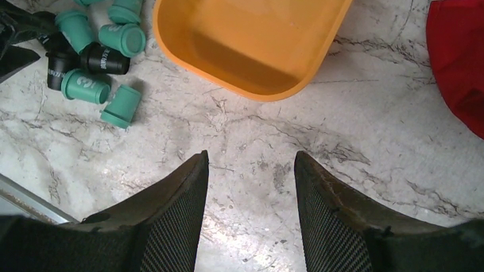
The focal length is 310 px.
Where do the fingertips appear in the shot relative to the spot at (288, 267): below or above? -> Above.
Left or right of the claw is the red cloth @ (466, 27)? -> Right.
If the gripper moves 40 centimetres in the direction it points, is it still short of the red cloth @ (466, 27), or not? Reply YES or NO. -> NO.
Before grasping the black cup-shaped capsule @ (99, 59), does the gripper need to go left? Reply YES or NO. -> YES.
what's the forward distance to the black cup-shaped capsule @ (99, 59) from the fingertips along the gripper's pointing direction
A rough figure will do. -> Approx. 19 centimetres.
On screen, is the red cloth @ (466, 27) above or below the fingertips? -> Above.
